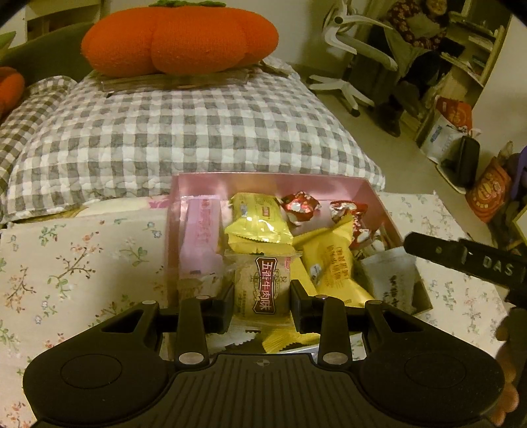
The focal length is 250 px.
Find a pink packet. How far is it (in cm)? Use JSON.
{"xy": [200, 260], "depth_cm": 21.2}
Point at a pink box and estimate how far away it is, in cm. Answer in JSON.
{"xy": [326, 188], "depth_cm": 31.4}
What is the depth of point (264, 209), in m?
0.246
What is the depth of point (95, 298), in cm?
19.0
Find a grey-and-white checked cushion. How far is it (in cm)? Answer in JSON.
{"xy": [121, 145], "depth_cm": 24.1}
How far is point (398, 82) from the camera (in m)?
1.125
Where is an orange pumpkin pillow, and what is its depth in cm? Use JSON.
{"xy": [183, 40], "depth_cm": 24.3}
